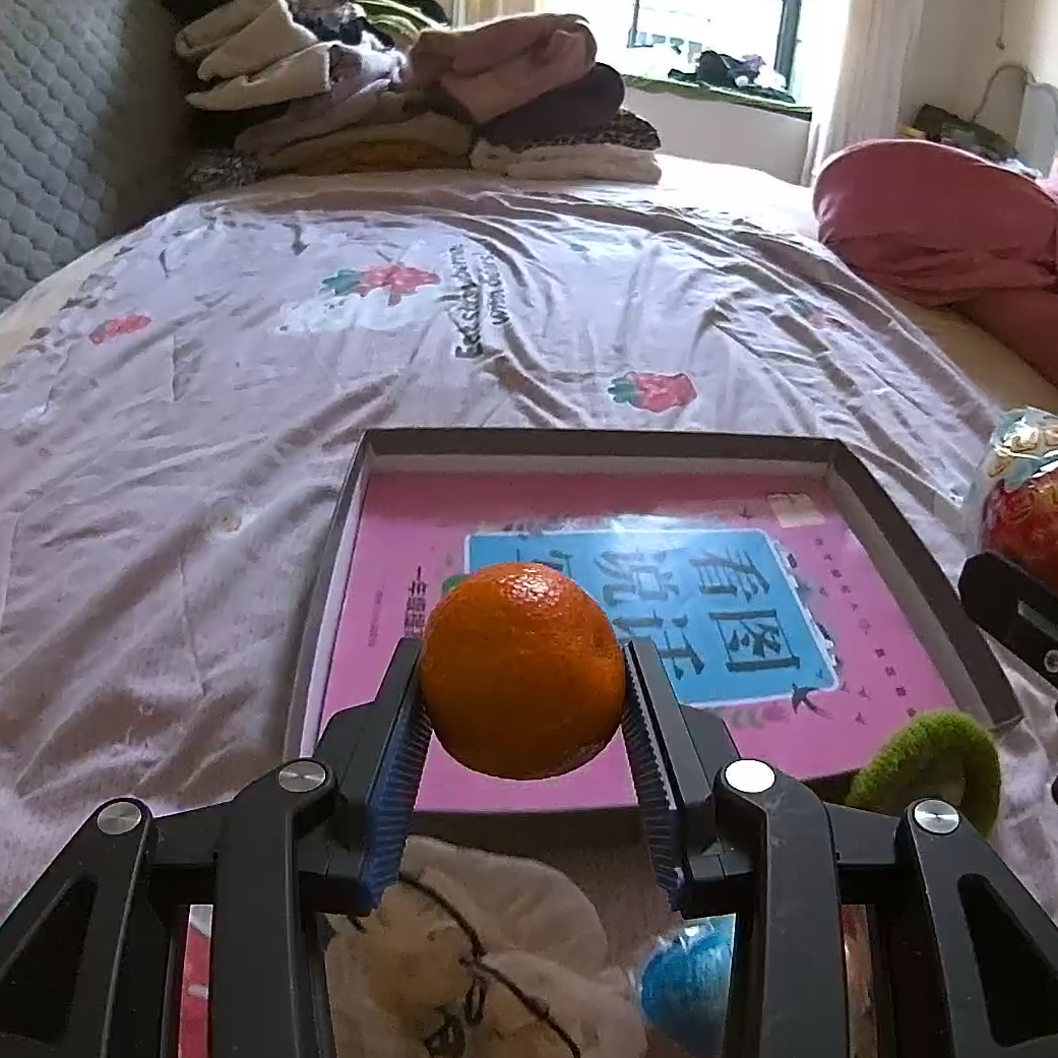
- Suppose the frame were flipped horizontally; would the blue ball then be leftward of the orange seen at x=522, y=680?
- Yes.
- If the picture were reflected across its vertical centre line, is the orange seen at x=522, y=680 then to the left or right of the blue ball?
- Right.
- Working up from the photo's lower edge, would the blue ball be met sooner than the orange seen at x=522, y=680?
- Yes.
